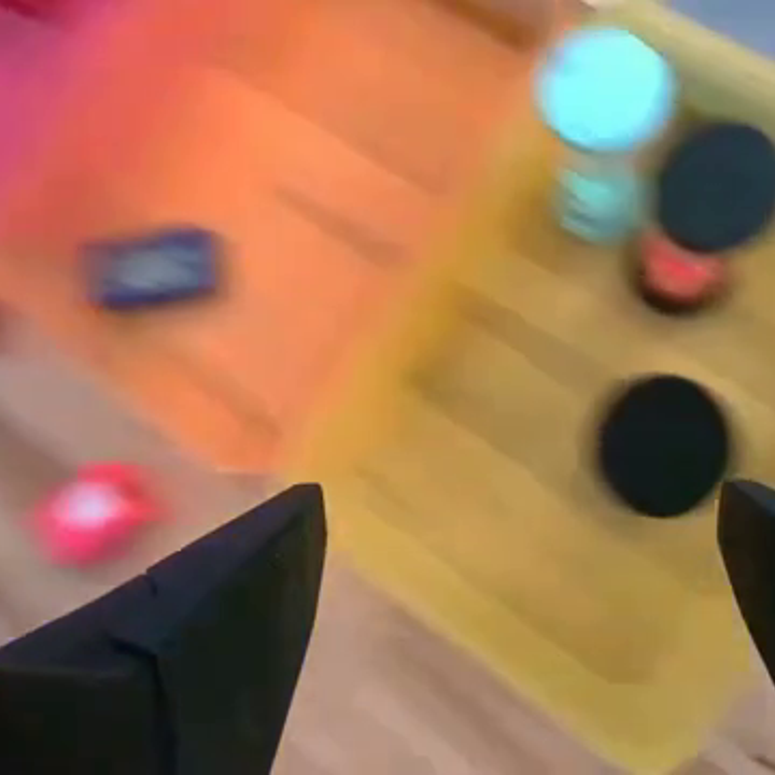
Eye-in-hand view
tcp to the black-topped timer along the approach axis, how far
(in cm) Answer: Approx. 10.4 centimetres.
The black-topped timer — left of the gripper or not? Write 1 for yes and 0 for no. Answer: 0
